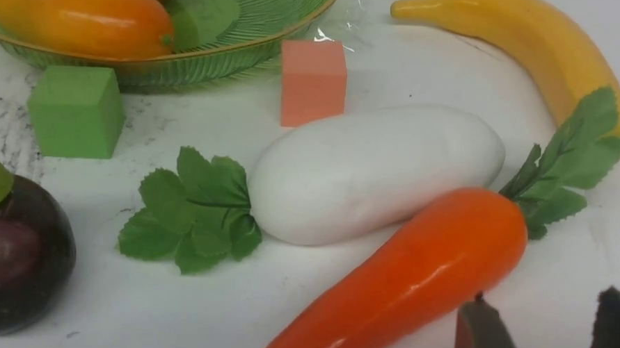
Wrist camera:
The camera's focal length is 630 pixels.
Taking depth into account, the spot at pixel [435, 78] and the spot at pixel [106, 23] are 197 mm apart.
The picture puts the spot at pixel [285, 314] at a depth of 260 mm.
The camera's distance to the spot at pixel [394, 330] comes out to 235 mm.
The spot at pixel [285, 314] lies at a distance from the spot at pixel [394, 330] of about 49 mm.
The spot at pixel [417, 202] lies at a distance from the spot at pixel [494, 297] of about 53 mm.
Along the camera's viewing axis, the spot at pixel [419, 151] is 272 mm out.
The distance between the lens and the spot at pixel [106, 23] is 334 mm.
